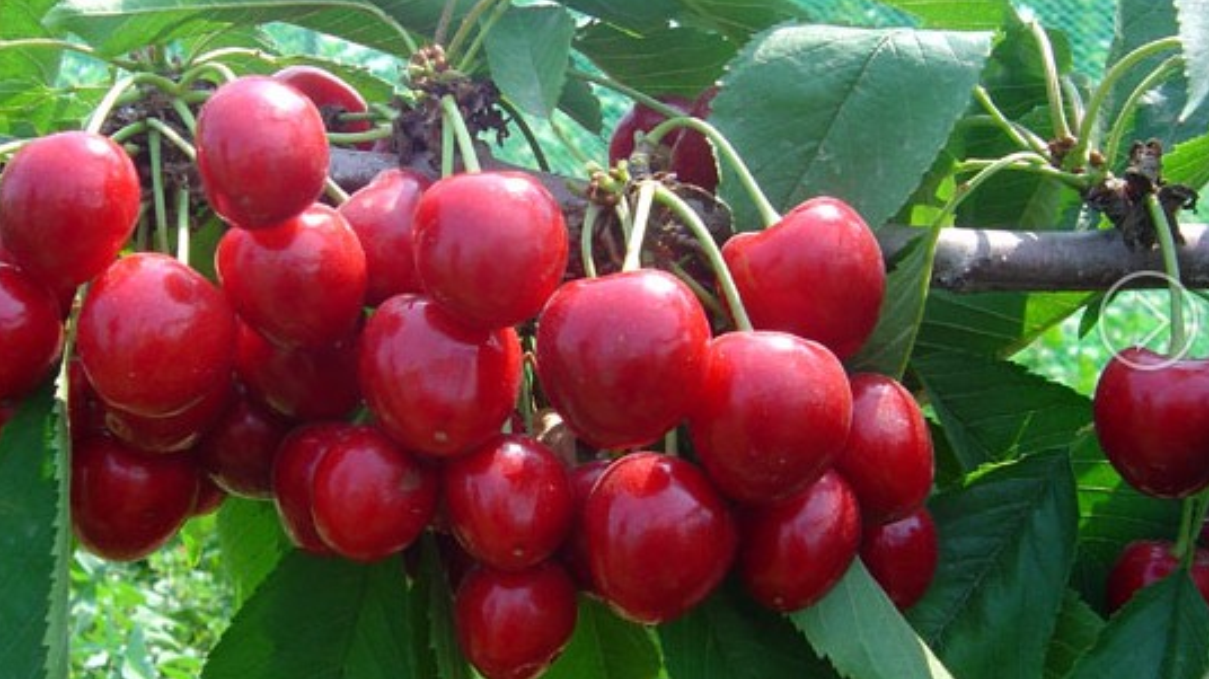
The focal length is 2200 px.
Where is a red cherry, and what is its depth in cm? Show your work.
Location: (621, 355)
Opposite edges: (587, 443), (655, 269)
Span in the image = √((655 − 587)² + (443 − 269)²) = 187 px
Real span ≈ 2.6 cm
Distance from the camera = focal length × real span / span in the image = 2200 × 2.6 / 187 = 30.6 cm
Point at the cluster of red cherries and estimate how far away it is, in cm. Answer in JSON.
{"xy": [434, 375], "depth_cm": 30.9}
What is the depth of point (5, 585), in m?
0.313
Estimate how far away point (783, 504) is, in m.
0.313
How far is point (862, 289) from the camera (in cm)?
31.9
